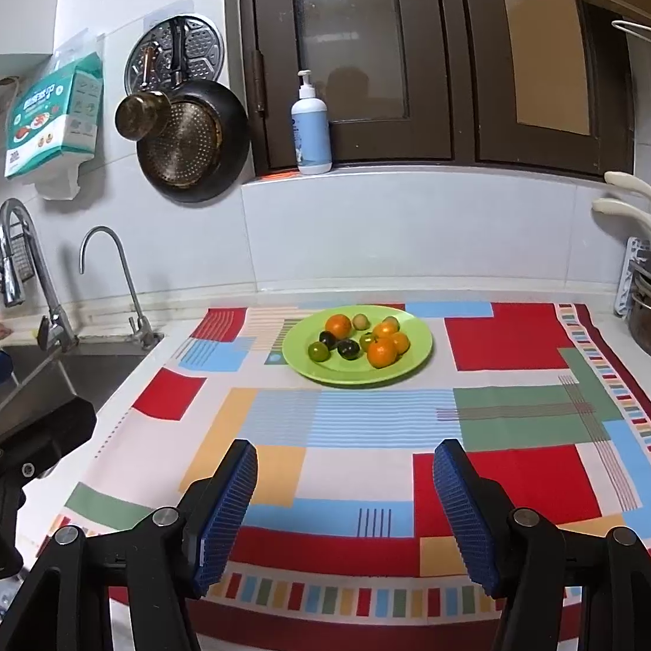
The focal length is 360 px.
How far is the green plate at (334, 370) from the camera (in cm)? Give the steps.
True size ≈ 21.9 cm
Edge pixels: (282, 345), (432, 345)
Size in the image = 432 - 282 = 150 px
Depth = focal length · true size / size in the image = 360 · 21.9 / 150 = 52.6 cm
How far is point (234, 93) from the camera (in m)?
0.49
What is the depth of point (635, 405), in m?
0.37
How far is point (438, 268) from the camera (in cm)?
61.1
